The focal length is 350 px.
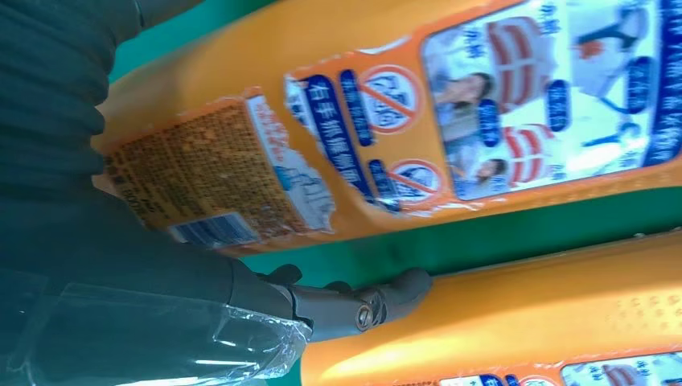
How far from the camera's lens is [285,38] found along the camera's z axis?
9.3 centimetres

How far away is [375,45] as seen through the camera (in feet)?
0.283
